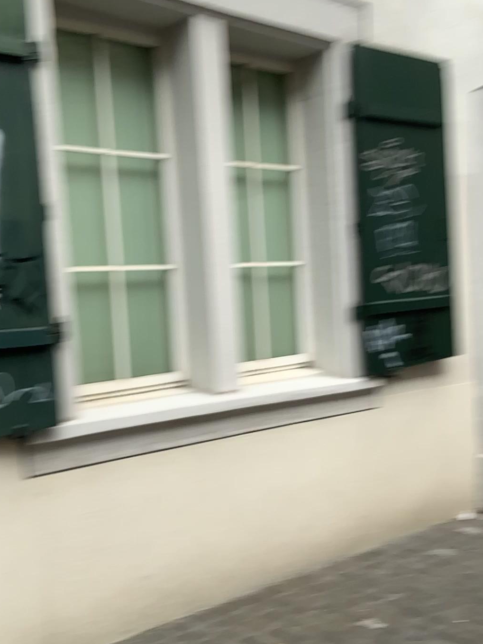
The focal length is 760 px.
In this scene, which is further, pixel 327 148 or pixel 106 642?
pixel 327 148

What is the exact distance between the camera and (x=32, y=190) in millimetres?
2683

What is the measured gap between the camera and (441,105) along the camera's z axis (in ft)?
14.1

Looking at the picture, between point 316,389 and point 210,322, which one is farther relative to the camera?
point 316,389

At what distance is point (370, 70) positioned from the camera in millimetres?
3874

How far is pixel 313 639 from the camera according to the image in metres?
2.93

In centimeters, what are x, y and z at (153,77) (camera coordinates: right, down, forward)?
(-40, -111, 348)

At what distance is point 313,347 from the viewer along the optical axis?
4.02m

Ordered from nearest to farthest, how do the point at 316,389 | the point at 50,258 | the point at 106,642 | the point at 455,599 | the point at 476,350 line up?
the point at 50,258, the point at 106,642, the point at 455,599, the point at 316,389, the point at 476,350

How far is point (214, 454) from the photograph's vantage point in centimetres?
332

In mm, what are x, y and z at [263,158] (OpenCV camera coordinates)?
(115, -846, 3947)

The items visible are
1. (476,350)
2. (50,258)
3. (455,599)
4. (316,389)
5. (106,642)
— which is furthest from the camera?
(476,350)

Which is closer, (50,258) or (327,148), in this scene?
(50,258)

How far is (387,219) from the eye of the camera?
12.9 ft

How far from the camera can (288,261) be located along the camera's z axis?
13.3 ft

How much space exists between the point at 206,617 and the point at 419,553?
1.27 m

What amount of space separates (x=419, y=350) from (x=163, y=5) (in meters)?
2.16

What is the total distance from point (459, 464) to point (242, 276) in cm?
177

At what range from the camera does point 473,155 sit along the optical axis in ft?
14.7

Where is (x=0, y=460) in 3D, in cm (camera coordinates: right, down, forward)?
(-85, 49, 270)

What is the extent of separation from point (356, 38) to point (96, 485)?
253 cm

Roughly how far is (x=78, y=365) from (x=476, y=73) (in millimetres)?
2906

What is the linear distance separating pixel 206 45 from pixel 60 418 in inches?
67.8
